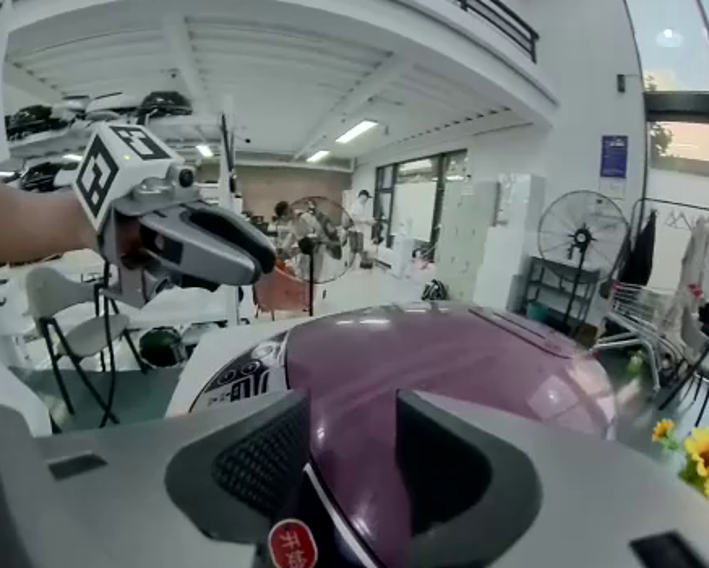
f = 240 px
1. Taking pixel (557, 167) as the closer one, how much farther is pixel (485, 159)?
Around 0.91 m deeper.
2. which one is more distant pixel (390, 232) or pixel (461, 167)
Pixel (390, 232), by depth.
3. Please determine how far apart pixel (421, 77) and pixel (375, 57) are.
Best guess: 0.61 m.
